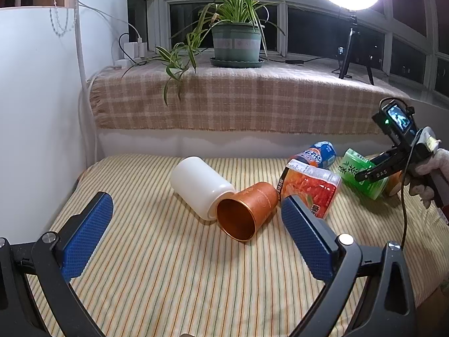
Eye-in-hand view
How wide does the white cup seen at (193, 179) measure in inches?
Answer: 2.6 inches
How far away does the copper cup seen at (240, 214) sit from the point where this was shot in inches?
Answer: 11.8 inches
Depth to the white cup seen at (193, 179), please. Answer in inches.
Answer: 12.1 inches
